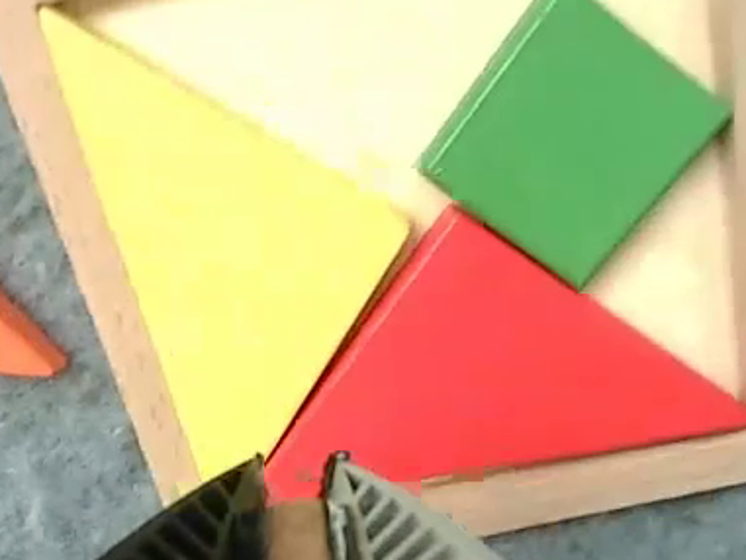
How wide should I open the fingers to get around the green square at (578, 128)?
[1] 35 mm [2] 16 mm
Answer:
[1] 35 mm
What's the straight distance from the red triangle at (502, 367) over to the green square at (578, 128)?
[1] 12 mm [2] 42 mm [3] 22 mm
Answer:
[2] 42 mm
